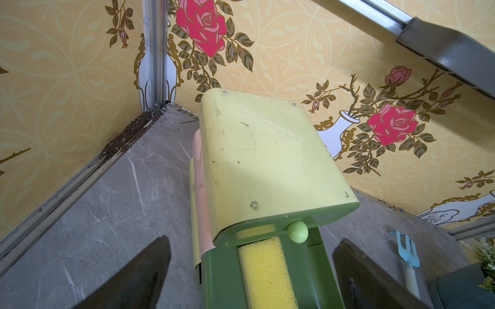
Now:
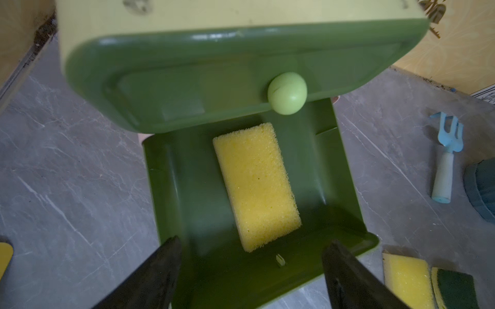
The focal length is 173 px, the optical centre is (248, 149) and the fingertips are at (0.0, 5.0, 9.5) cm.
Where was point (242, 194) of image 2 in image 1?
[259, 297]
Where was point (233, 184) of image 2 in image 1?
[253, 287]
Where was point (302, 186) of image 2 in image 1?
[301, 291]
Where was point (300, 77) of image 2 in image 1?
[304, 224]
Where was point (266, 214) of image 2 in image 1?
out of view
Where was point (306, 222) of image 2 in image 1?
out of view
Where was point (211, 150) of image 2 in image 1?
[236, 255]
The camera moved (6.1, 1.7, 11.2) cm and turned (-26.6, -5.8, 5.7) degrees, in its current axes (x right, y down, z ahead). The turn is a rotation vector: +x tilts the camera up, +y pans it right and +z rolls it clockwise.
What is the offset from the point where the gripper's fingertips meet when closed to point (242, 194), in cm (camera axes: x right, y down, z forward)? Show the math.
Match in image 1: (259, 297)
Lens distortion: small
Without the rotation = (259, 297) rotated by (26.6, 5.8, -5.7) degrees = (281, 191)
Shift in x = 281 − 242 = 39 px
Pixels from centre = 281 − 248 = 33 px
Depth = (focal length × move right − pixels from centre × move ahead) ÷ shift = (173 × 6.1 − 33 × 11.2) ÷ 39 = (1055.3 − 369.6) ÷ 39 = 685.7 ÷ 39 = 17.6 cm
Right of the camera ≈ -0.7 cm
Down from the camera ≈ 4.3 cm
From the fingertips = (right, down, depth) − fingertips = (-0.7, 4.3, 17.6) − (0.0, 5.0, 9.5) = (-0.7, -0.7, 8.1) cm
Between the fingers? no
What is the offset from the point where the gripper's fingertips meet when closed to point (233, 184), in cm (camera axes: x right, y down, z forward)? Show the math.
Match in image 1: (253, 287)
Lens distortion: small
Without the rotation = (253, 287) rotated by (26.6, 5.8, -5.7) degrees = (276, 185)
Shift in x = 276 − 233 = 43 px
Pixels from centre = 276 − 248 = 28 px
Depth = (focal length × move right − pixels from centre × move ahead) ÷ shift = (173 × 6.1 − 28 × 11.2) ÷ 43 = (1055.3 − 313.6) ÷ 43 = 741.7 ÷ 43 = 17.2 cm
Right of the camera ≈ -1.5 cm
Down from the camera ≈ 3.3 cm
From the fingertips = (right, down, depth) − fingertips = (-1.5, 3.3, 17.2) − (0.0, 5.0, 9.5) = (-1.5, -1.7, 7.7) cm
Between the fingers? no
